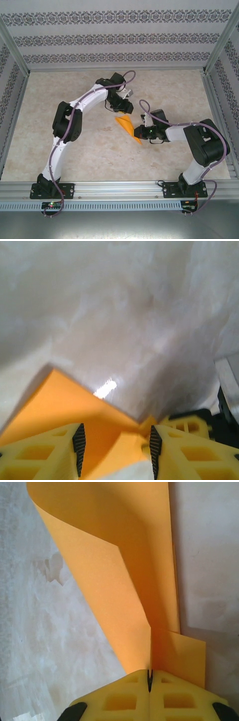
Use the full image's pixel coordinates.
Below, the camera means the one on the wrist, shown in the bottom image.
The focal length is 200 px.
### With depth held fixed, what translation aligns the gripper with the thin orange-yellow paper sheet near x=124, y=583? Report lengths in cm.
left by 1.2 / up by 4.2

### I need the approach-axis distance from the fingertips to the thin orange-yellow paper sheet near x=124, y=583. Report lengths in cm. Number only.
1.7

